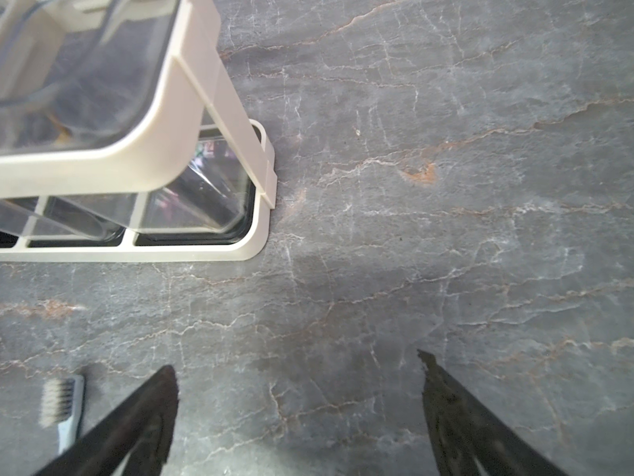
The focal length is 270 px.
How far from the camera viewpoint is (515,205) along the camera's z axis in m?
0.149

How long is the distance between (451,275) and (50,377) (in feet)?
0.763

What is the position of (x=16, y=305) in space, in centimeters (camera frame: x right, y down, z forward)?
(-20.0, 4.2, 16.3)

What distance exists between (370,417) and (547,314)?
93mm

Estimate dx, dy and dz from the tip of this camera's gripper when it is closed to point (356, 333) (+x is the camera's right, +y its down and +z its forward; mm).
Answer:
(26, -4, 41)

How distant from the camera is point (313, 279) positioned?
0.485 ft

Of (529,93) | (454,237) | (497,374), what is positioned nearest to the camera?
(497,374)

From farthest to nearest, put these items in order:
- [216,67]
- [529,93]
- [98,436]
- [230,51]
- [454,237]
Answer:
[230,51] → [529,93] → [454,237] → [216,67] → [98,436]

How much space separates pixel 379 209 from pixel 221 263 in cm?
9.8

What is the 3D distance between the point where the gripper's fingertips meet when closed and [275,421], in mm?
49

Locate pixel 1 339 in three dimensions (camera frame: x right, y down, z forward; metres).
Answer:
(-0.202, 0.061, 0.157)

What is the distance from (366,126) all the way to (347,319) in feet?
0.372

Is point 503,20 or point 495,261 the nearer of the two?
point 495,261

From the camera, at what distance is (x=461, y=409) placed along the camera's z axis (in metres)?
0.085

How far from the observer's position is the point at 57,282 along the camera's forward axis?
165mm

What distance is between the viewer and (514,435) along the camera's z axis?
71 mm

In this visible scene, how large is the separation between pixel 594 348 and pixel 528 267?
0.124 ft

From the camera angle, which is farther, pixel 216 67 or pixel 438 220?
pixel 438 220

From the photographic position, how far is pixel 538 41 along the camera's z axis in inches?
7.08

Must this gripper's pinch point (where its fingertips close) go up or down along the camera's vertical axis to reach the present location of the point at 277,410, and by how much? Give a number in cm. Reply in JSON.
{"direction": "down", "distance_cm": 3.0}

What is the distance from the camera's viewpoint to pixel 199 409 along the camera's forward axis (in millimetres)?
134

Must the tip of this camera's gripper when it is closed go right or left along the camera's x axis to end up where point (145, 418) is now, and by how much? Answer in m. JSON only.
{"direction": "left", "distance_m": 0.045}

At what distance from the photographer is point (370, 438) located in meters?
0.124

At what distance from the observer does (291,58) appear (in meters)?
0.202

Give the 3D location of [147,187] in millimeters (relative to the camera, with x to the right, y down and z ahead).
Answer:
(-50, -14, 74)

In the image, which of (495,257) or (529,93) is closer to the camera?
(495,257)

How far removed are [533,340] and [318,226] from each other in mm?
112
